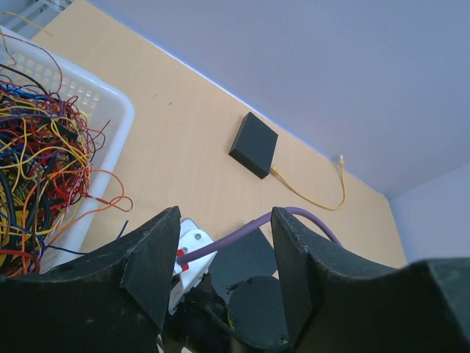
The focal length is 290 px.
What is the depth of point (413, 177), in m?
0.951
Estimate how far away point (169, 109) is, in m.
0.586
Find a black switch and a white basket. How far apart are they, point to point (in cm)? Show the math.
Black switch: at (253, 146), depth ~ 65.8 cm
White basket: at (103, 102), depth ~ 38.9 cm
Difference across the image ~ 22.1 cm
Depth difference = 65.8 - 38.9 = 26.9 cm
Distance = sqrt(difference across the image**2 + depth difference**2) = sqrt(22.1**2 + 26.9**2) = 34.8 cm
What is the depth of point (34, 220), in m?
0.258
